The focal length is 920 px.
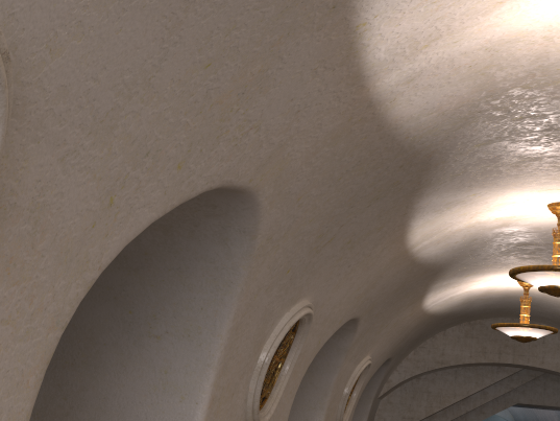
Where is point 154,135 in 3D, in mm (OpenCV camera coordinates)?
(-525, -316, 3965)

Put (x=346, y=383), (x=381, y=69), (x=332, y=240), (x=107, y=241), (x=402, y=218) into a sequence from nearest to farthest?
(x=107, y=241) → (x=381, y=69) → (x=332, y=240) → (x=402, y=218) → (x=346, y=383)

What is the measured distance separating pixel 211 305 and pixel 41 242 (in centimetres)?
289

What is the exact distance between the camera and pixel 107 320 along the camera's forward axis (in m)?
6.64

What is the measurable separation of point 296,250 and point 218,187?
206 cm

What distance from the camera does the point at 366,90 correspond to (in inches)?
208

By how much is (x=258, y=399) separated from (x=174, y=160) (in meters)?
3.89

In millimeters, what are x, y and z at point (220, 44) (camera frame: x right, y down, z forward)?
(-242, -682, 3861)

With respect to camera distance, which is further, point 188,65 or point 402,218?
point 402,218

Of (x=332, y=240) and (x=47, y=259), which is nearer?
(x=47, y=259)

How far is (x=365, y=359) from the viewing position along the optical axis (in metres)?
13.7

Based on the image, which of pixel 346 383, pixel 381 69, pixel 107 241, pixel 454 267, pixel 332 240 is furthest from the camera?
pixel 346 383

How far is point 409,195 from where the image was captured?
25.7 ft

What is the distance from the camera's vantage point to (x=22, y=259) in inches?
138

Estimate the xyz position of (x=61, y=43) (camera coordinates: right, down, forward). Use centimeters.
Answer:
(-70, -54, 306)

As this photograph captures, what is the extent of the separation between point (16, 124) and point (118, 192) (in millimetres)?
922

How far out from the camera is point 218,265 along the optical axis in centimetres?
621

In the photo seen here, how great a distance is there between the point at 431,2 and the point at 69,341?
367cm

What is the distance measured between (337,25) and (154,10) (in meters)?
1.27

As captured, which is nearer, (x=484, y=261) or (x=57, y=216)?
(x=57, y=216)

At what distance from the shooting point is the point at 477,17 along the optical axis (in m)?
4.96

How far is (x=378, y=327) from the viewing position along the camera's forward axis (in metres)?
12.8

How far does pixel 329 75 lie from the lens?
483cm
